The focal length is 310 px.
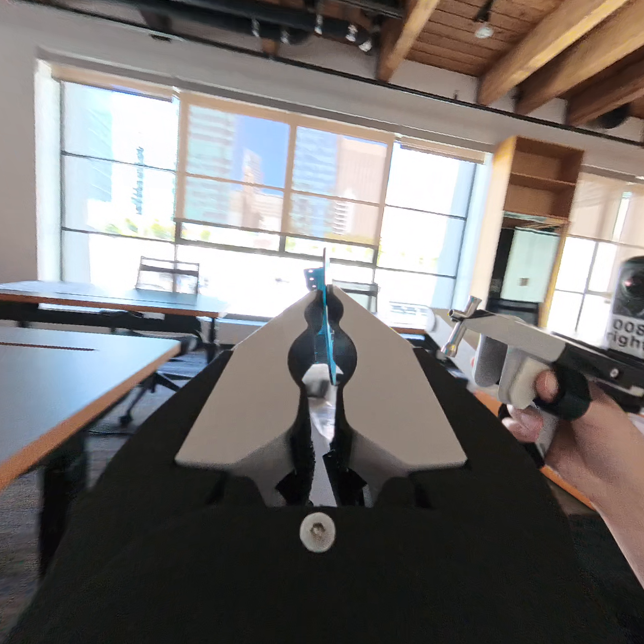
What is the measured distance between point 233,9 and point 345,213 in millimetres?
2083

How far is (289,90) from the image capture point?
323.7 centimetres

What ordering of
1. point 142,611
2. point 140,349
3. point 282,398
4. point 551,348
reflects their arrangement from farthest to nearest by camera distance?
point 140,349 → point 551,348 → point 282,398 → point 142,611

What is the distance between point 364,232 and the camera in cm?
394.0

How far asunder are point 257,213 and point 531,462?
13.008ft

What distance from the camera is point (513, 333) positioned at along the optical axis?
0.673 ft

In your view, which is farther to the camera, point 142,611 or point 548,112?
point 548,112

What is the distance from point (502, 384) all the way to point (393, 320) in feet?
10.352

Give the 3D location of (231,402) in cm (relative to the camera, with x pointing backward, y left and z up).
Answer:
(-7.9, 2.3, -2.0)

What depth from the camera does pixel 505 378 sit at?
218mm

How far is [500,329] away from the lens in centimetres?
20.7

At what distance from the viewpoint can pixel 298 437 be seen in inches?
2.84

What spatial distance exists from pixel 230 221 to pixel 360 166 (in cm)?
173.9

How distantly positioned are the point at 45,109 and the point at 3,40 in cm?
55.7

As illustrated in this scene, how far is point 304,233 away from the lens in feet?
12.565

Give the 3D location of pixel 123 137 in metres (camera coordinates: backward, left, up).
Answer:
(-3.383, 2.172, 2.038)

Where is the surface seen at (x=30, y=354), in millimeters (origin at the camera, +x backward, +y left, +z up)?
(-704, 654, -72)

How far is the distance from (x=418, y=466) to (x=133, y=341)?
1.008 metres

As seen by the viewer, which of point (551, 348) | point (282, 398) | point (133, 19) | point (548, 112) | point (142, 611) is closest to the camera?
point (142, 611)

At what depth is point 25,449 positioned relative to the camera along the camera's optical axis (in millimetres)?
391

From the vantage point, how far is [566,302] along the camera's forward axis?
14.833 feet

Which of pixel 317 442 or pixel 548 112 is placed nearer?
pixel 317 442
